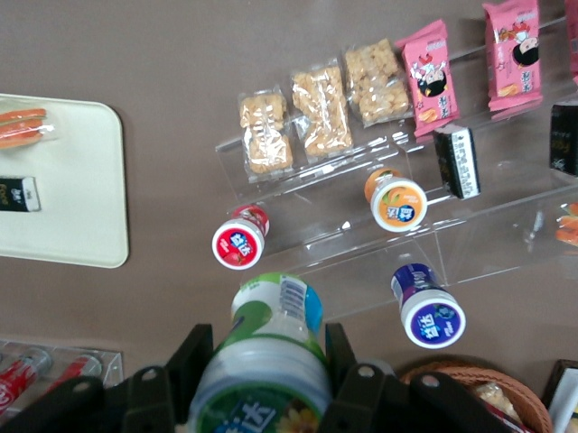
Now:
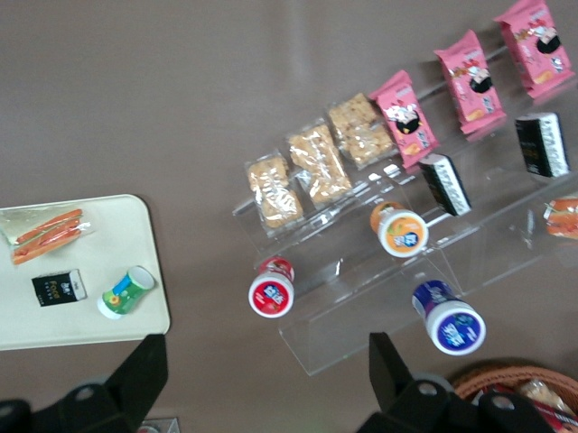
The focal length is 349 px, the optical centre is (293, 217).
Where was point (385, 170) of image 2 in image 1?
[392, 135]
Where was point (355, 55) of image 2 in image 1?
out of view
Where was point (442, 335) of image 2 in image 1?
[416, 324]
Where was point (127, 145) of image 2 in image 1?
[109, 46]
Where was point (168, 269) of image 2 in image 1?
[135, 197]
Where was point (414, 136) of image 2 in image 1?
[434, 101]
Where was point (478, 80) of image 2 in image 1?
[523, 50]
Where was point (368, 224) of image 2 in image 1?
[361, 189]
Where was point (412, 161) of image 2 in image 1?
[425, 130]
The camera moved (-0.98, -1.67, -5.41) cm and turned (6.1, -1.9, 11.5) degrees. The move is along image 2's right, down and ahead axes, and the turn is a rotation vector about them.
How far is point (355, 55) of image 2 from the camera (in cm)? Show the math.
Same point in image 1: out of view, so can't triangulate
Depth ~ 52.4 cm
